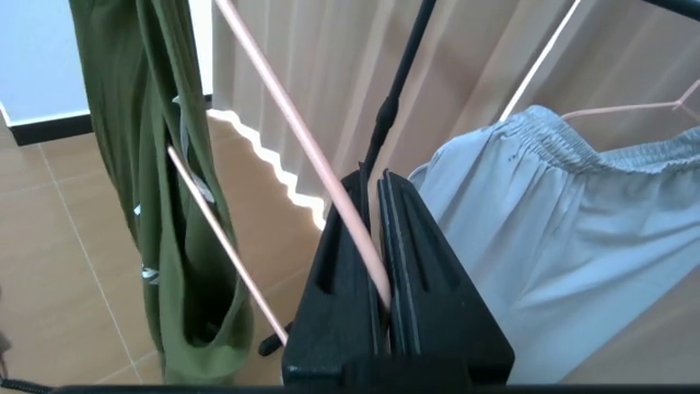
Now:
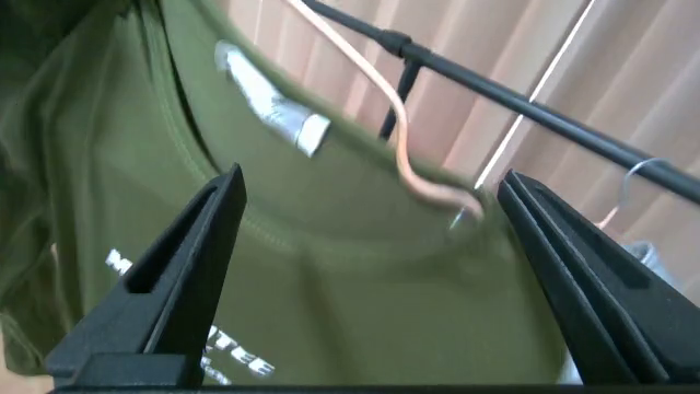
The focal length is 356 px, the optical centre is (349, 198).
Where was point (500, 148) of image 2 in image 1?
[552, 43]
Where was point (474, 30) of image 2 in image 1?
out of view
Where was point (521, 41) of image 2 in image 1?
out of view
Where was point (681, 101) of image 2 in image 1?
out of view
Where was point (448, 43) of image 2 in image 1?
out of view
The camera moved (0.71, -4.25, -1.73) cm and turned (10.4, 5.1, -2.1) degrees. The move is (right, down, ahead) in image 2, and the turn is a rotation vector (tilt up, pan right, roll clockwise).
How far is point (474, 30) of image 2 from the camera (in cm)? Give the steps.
In image 1: out of view, so can't triangulate
Estimated depth ≈ 67.5 cm
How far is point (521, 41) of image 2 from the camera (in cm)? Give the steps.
In image 1: out of view, so can't triangulate
Estimated depth ≈ 63.5 cm
